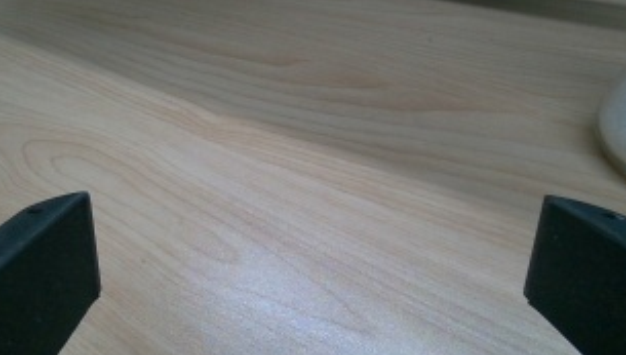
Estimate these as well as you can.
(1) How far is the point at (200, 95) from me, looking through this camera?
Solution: 11.7 inches.
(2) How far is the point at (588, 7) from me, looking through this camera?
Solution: 16.1 inches.
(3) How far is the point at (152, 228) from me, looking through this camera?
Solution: 8.2 inches.
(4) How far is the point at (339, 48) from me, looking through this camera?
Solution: 13.7 inches.
